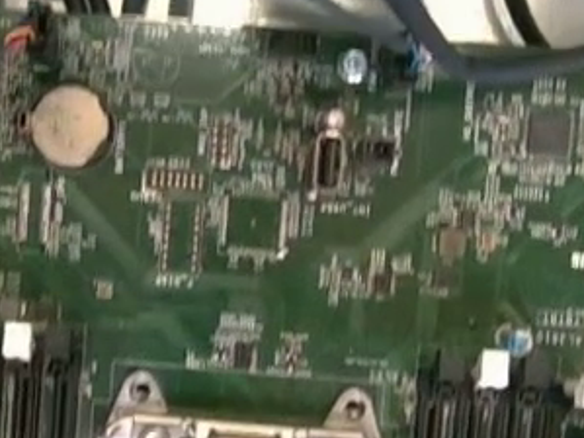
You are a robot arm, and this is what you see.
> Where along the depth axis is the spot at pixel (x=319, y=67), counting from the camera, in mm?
around 207 millimeters
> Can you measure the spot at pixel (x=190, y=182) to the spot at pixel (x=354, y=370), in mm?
around 65 millimeters
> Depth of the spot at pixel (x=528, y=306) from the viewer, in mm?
around 208 millimeters
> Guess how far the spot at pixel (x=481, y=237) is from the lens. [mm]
around 208 millimeters
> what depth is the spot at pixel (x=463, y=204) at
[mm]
around 209 millimeters
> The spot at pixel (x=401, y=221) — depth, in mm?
around 207 millimeters
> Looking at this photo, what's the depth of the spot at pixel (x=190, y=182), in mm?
around 202 millimeters
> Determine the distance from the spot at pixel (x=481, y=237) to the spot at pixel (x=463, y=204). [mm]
around 10 millimeters
